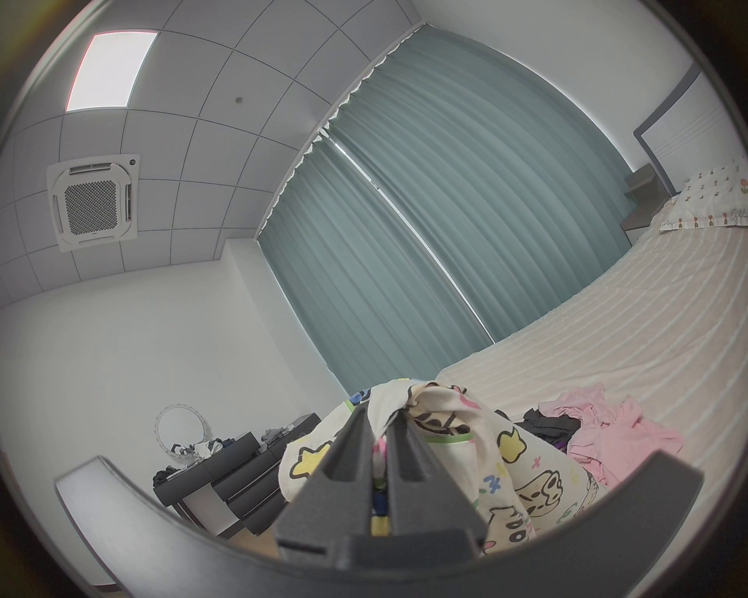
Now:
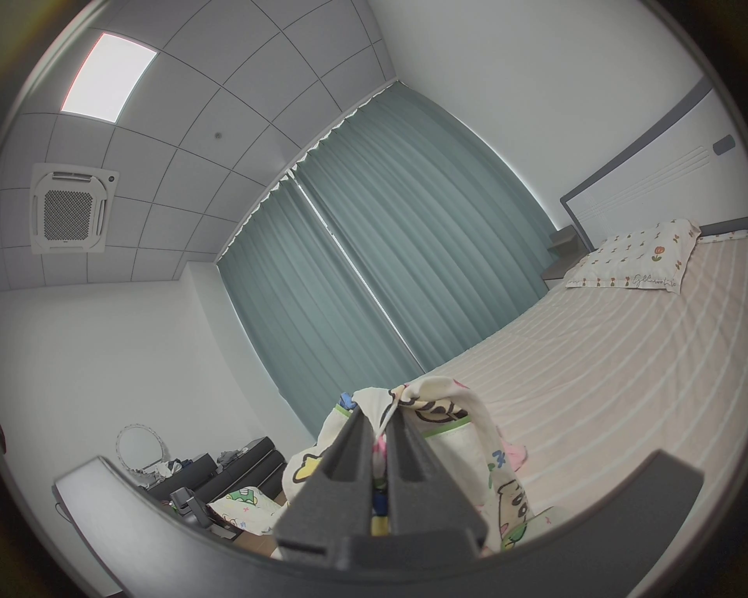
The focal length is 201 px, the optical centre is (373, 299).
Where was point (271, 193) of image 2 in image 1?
[305, 156]
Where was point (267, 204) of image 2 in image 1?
[302, 168]
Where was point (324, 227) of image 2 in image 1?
[367, 182]
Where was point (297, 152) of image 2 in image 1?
[327, 108]
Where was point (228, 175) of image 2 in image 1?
[257, 142]
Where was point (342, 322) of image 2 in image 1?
[395, 286]
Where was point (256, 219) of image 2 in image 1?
[293, 187]
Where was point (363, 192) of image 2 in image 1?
[408, 137]
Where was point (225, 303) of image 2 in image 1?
[268, 278]
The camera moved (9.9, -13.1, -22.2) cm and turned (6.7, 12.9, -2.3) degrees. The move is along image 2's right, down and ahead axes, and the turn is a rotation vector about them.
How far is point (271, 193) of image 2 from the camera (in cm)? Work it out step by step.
Same point in image 1: (305, 156)
Lens distortion: too large to triangulate
Estimated depth ≈ 206.6 cm
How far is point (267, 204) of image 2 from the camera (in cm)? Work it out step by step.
Same point in image 1: (302, 168)
Lens distortion: too large to triangulate
Estimated depth ≈ 209.5 cm
